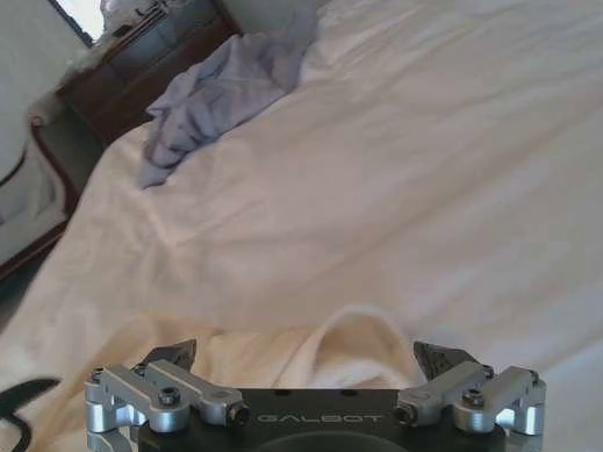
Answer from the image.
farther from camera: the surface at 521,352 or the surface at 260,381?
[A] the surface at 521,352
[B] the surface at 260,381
B
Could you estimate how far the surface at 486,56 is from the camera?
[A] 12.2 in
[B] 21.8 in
B
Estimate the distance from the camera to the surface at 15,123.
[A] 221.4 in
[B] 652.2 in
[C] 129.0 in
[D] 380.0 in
C
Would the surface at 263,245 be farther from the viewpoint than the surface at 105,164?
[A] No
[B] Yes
A
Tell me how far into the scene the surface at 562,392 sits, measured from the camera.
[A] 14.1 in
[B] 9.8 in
B
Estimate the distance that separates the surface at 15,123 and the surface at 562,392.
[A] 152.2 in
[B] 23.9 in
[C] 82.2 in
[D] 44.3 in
A
